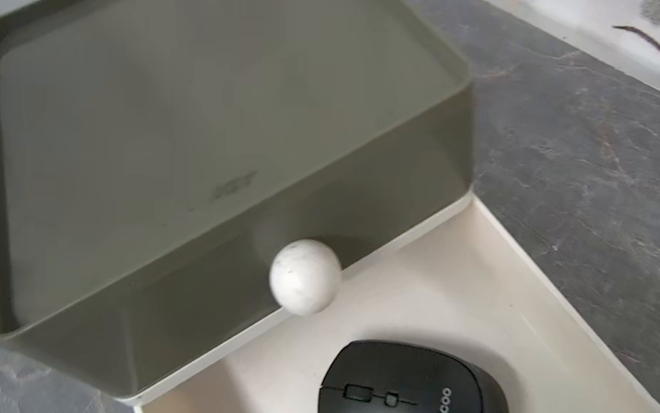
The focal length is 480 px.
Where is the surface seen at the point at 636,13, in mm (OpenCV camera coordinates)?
(309, -181, 450)

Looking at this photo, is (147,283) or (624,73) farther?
(624,73)

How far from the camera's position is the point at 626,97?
17.21 inches

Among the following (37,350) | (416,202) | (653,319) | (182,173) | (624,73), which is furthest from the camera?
(624,73)

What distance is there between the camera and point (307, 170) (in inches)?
7.47

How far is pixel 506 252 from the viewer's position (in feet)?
0.842

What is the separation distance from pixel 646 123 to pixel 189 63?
398 mm

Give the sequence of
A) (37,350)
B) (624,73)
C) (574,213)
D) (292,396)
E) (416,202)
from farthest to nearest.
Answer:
(624,73) → (574,213) → (292,396) → (416,202) → (37,350)

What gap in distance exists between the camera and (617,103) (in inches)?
17.12

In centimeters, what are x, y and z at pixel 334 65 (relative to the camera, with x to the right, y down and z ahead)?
(0.4, -6.2, 22.5)

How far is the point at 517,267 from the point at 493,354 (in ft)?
0.165

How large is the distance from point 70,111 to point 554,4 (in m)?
0.497

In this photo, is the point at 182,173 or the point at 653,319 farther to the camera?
the point at 653,319

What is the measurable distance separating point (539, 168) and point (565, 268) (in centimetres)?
9.6

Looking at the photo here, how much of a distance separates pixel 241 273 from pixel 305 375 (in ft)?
0.360

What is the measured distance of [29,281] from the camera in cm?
19.6

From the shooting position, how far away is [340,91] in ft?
0.701

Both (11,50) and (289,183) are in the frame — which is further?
(11,50)

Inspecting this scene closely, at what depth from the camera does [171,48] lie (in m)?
0.264

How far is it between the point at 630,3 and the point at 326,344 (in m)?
0.435

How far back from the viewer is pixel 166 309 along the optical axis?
0.642ft

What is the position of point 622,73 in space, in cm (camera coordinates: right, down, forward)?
(29.7, -12.5, 45.4)

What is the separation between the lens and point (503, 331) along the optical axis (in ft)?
0.887
